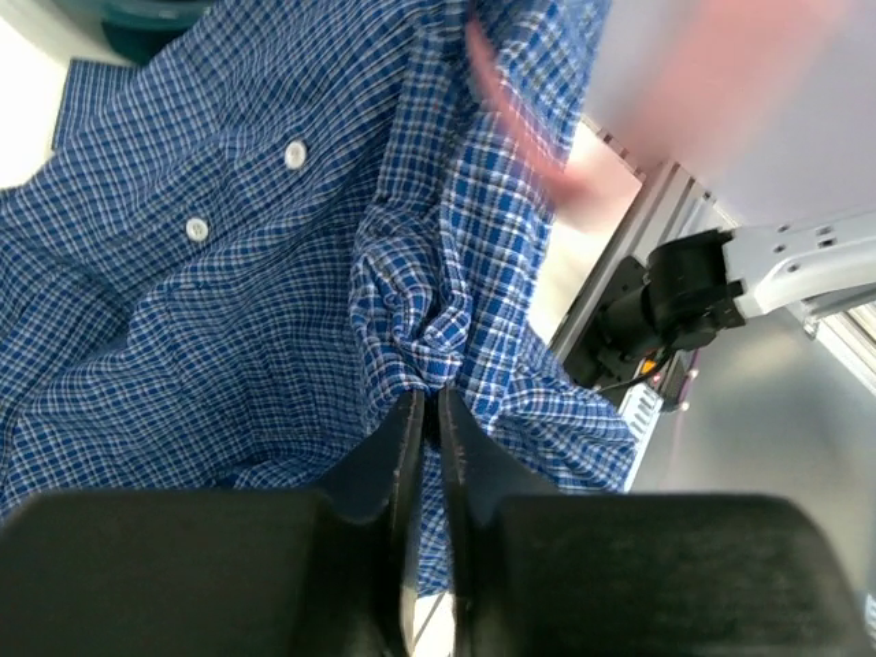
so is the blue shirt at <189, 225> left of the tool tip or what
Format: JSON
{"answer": true}

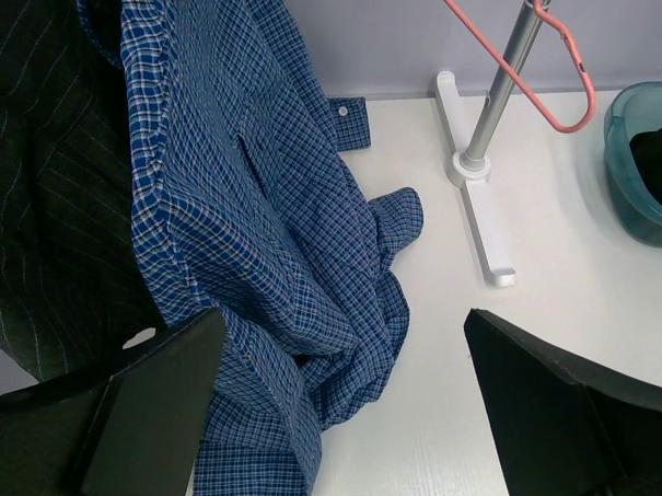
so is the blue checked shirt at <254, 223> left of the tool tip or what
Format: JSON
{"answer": true}

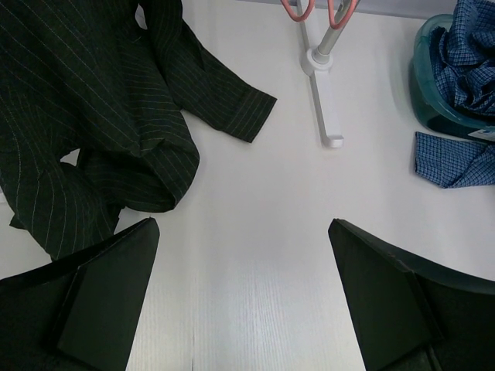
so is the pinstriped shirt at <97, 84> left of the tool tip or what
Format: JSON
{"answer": true}

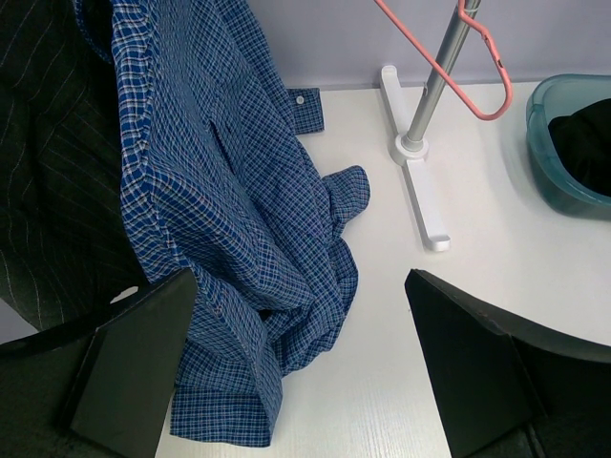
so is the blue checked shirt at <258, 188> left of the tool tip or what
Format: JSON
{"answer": true}

